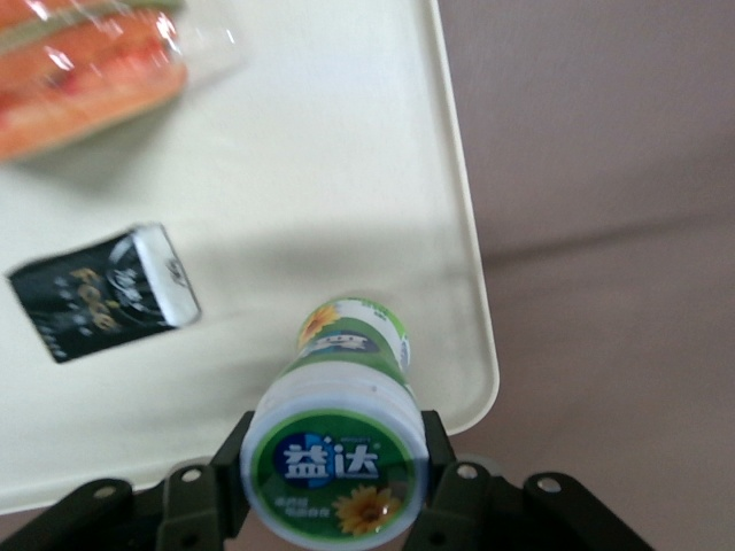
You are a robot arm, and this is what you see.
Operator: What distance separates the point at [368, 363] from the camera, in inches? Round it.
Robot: 5 in.
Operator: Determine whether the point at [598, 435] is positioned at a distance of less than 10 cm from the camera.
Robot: No.
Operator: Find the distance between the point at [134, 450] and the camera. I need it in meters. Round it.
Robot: 0.27 m.
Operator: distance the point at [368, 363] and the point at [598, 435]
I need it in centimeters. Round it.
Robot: 20 cm.
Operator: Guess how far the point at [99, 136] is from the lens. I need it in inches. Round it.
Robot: 9 in.
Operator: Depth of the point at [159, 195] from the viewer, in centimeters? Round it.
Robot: 23 cm.
